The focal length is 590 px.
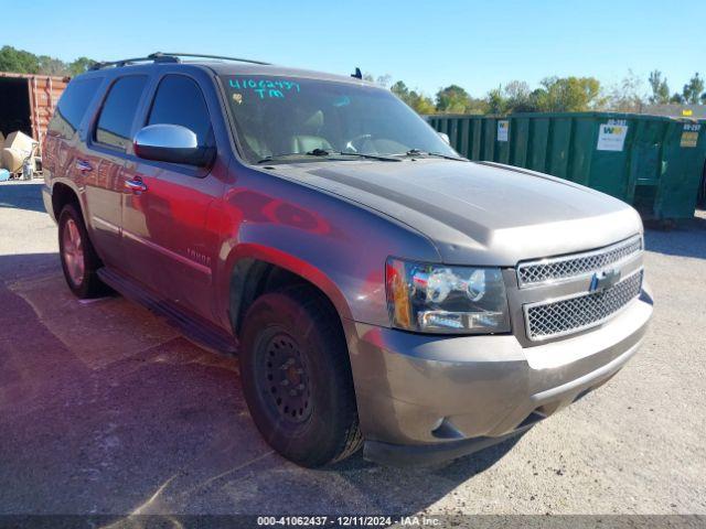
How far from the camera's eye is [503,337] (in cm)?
227

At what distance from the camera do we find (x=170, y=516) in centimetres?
253

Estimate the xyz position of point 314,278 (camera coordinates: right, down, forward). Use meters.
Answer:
(-0.16, 0.06, 2.49)

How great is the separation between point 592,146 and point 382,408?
31.3 feet

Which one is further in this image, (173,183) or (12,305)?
(12,305)

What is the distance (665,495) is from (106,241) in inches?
157

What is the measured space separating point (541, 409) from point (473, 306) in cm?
56

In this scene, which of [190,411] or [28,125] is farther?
[28,125]

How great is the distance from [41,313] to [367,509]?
12.1 feet

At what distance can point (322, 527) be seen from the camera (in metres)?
2.48

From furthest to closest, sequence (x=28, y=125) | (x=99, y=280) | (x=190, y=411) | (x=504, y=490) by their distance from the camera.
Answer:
(x=28, y=125)
(x=99, y=280)
(x=190, y=411)
(x=504, y=490)

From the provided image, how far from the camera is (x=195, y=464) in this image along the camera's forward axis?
289 centimetres

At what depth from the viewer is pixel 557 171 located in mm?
11047

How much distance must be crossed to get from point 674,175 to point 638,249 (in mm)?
9296

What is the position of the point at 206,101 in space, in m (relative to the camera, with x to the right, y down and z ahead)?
(-0.85, -0.95, 3.42)

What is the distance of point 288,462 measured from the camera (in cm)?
293

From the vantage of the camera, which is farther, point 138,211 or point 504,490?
point 138,211

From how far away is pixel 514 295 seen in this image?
229 centimetres

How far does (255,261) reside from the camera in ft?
9.75

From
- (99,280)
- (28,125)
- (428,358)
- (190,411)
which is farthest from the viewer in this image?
(28,125)

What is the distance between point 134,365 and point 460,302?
8.69 feet

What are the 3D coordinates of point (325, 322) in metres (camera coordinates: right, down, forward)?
(-0.12, 0.25, 2.52)

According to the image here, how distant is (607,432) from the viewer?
3297mm
